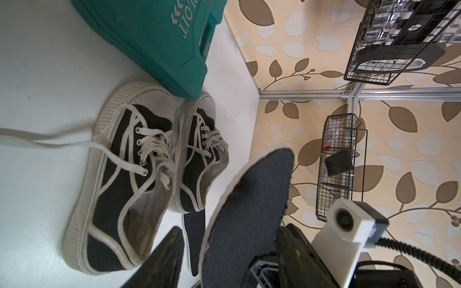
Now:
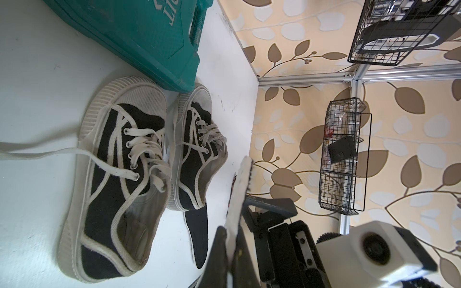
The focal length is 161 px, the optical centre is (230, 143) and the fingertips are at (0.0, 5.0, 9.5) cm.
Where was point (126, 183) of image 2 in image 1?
[135, 178]
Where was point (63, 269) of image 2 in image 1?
[67, 259]
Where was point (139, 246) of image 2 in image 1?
[141, 242]
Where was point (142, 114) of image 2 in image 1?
[152, 115]
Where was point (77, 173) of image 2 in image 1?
[89, 166]
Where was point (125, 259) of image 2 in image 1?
[129, 252]
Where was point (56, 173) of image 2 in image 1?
[70, 165]
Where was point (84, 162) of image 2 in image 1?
[97, 156]
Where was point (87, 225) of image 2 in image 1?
[96, 215]
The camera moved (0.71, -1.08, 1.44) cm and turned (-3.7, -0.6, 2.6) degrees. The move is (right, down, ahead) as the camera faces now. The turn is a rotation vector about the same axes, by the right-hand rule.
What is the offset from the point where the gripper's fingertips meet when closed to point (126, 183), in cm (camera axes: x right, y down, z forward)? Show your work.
Match in image 1: (135, 178)
Lens distortion: small
Corrected for the turn = (135, 178) rotated by (3.7, 0.6, -2.6) degrees = (140, 171)
Disparity in x = 140 − 126 = 14 px
Pixels from centre = 140 − 230 = -90 px
Depth = (focal length × move right − pixels from centre × move ahead) ÷ disparity = (161 × 0.71 − (-90) × 1.44) ÷ 14 = (114.31 − (-129.6)) ÷ 14 = 243.91 ÷ 14 = 17.4 cm
Right of the camera ≈ -11.3 cm
Down from the camera ≈ 4.0 cm
From the fingertips = (right, down, depth) − fingertips = (-11.3, 4.0, 17.4) − (0.0, 5.0, 9.5) = (-11.3, -1.0, 7.9) cm
Would the fingertips close on that exact spot? no
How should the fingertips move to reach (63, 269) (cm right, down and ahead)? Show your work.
Match in image 1: (67, 259)
Lens distortion: small
Corrected for the turn = (67, 259) rotated by (3.7, 0.6, -2.6) degrees = (82, 250)
Disparity in x = 82 − 63 = 19 px
Pixels from centre = 82 − 230 = -148 px
Depth = (focal length × move right − pixels from centre × move ahead) ÷ disparity = (161 × 0.71 − (-148) × 1.44) ÷ 19 = (114.31 − (-213.12)) ÷ 19 = 327.43 ÷ 19 = 17.2 cm
Right of the camera ≈ -17.9 cm
Down from the camera ≈ 12.6 cm
From the fingertips = (right, down, depth) − fingertips = (-17.9, 12.6, 17.2) − (0.0, 5.0, 9.5) = (-17.9, 7.6, 7.7) cm
Would the fingertips close on that exact spot? no
